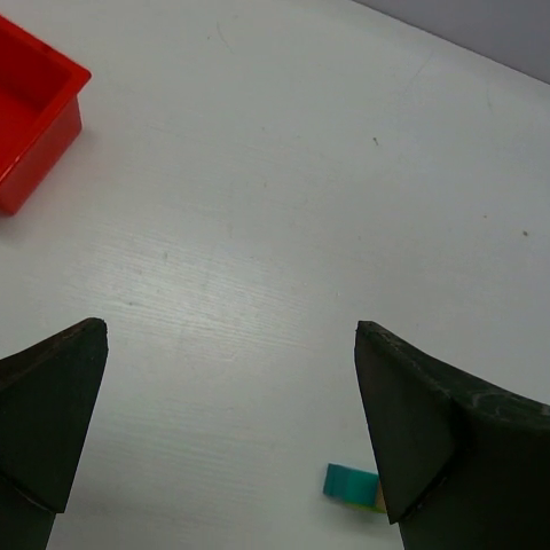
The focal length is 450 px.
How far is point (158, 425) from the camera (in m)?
0.37
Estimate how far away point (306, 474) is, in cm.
38.9
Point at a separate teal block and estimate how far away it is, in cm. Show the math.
Location: (351, 486)
Edges: (347, 503), (355, 470)
Apparent size = sqrt((355 - 347)**2 + (503 - 470)**2) = 34 px
Actual size ~ 2.6 cm
Distance = focal length * actual size / apparent size = 450 * 2.6 / 34 = 34.4 cm
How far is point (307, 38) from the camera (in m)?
0.49
